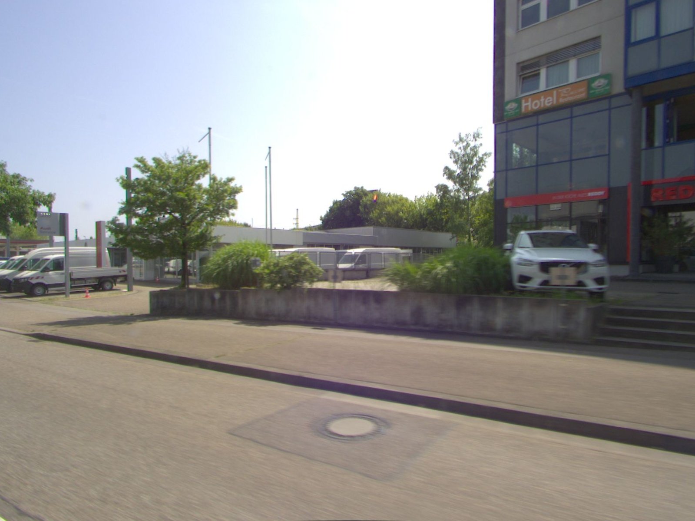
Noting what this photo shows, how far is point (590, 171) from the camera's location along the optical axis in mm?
18592

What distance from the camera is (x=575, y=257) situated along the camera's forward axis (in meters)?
8.65

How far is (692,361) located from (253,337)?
7539 millimetres

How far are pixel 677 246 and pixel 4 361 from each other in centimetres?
2115

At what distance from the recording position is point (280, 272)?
37.4ft

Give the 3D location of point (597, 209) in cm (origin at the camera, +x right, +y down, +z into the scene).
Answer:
(1074, -212, 1835)

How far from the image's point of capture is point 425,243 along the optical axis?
61.1 meters

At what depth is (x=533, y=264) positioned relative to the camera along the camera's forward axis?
29.4 ft

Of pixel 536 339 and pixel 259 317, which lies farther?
pixel 259 317

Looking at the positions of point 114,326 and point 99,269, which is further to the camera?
point 99,269

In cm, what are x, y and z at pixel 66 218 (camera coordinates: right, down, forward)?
(-1526, -219, 2324)

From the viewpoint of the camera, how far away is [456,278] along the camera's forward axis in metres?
9.13

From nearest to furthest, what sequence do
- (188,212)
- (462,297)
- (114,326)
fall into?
(462,297)
(114,326)
(188,212)

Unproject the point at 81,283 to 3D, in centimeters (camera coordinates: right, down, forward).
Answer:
(-1630, 139, 2617)

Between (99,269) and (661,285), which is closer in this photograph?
(661,285)

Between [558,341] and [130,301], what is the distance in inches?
753

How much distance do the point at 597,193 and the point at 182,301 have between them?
674 inches

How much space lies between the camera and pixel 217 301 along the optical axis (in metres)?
13.0

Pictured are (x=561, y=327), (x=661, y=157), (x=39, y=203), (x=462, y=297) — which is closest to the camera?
(x=561, y=327)

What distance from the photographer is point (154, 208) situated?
13.6 metres

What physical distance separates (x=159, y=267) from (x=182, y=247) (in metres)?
25.3

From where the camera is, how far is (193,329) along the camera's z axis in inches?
397

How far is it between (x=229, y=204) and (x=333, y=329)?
272 inches
